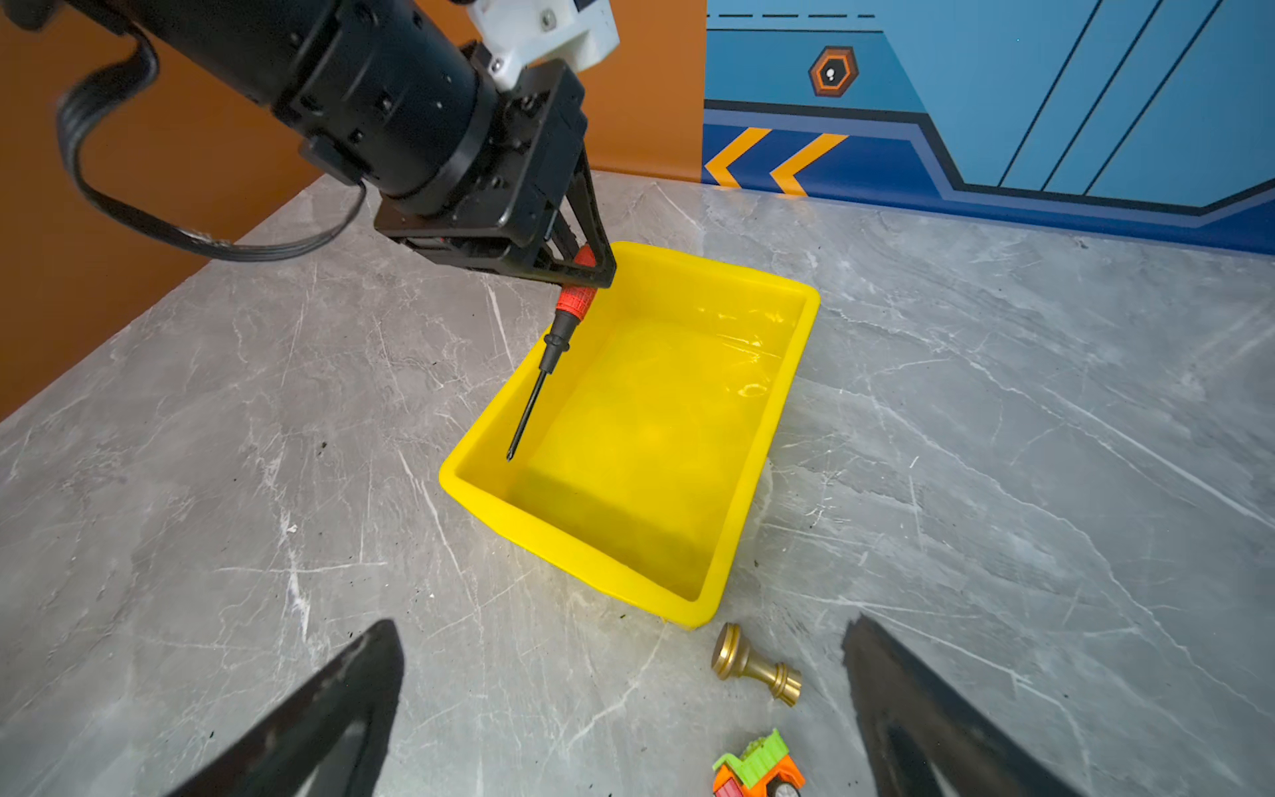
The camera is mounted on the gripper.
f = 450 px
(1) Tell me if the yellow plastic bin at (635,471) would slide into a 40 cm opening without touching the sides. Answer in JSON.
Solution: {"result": true}
